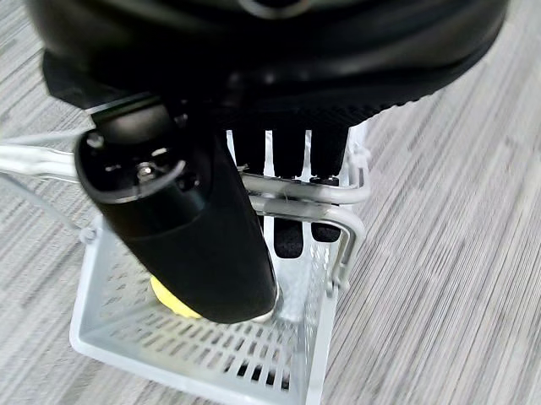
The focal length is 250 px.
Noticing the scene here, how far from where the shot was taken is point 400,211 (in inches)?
26.36

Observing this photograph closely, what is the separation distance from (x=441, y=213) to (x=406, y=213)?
0.092 metres

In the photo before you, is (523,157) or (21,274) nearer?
(21,274)

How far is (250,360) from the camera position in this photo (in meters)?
0.292

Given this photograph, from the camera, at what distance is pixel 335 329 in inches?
22.64

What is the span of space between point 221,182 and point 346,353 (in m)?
0.618

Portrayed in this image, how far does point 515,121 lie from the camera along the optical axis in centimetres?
76.7

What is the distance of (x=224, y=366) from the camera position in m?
0.276

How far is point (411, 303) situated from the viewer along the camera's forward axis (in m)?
0.592

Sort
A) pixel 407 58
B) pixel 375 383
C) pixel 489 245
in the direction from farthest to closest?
pixel 489 245, pixel 375 383, pixel 407 58

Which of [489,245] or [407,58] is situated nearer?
[407,58]

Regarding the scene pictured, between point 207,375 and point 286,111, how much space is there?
285 millimetres

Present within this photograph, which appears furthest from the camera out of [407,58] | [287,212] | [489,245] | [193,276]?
[489,245]

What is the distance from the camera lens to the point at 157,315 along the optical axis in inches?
13.20

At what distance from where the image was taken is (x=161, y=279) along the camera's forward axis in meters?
0.069

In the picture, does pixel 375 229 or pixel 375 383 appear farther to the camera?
pixel 375 229

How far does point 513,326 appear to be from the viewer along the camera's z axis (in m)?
0.572

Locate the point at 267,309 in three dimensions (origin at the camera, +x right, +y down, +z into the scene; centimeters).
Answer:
(-0.1, 3.6, 9.3)

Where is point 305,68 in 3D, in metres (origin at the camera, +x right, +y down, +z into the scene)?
(0.007, -0.027, 0.048)

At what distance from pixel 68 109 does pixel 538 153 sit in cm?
140.9

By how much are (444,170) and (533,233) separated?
0.266 metres

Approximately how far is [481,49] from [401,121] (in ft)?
2.726

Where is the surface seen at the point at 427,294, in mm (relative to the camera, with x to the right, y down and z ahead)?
(370, 196, 599)
